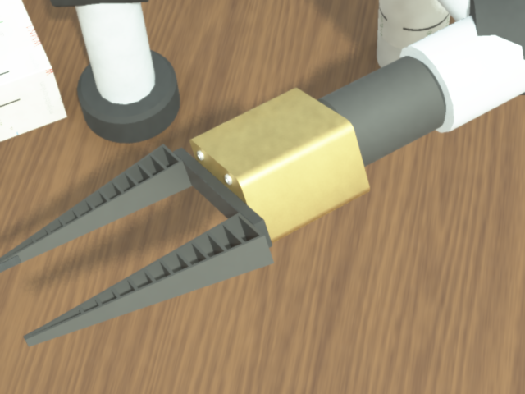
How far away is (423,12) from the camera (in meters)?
0.92

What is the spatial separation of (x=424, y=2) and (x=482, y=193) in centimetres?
16.1

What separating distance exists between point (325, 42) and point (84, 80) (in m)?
0.22

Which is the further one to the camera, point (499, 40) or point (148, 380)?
point (148, 380)

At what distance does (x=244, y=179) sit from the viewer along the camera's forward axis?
0.53 m

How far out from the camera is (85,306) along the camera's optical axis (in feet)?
1.67

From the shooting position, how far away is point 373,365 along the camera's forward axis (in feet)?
2.76

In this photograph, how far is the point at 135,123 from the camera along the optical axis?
94.5 centimetres

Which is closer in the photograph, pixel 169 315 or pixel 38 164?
pixel 169 315

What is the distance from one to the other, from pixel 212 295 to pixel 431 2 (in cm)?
29.3

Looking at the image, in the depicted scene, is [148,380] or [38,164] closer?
[148,380]

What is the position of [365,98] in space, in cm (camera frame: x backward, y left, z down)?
(-56.6, -5.1, -4.9)

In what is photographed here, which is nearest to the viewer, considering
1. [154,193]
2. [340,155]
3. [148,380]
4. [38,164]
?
[340,155]

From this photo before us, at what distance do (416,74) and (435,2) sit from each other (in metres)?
0.36

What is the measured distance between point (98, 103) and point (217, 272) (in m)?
0.47

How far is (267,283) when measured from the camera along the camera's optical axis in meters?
0.89

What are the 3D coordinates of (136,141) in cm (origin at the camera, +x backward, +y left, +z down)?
(-96.5, 10.7, -4.7)

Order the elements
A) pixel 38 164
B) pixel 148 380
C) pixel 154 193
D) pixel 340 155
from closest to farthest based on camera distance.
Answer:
pixel 340 155 < pixel 154 193 < pixel 148 380 < pixel 38 164

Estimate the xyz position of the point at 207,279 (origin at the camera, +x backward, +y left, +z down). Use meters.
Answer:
(-0.510, 0.024, 0.037)

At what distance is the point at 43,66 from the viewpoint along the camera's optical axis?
0.94 metres

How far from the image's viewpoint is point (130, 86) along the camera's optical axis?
0.93 meters

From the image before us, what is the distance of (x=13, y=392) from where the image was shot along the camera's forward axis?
0.84 m

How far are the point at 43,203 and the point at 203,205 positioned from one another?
13.3 centimetres
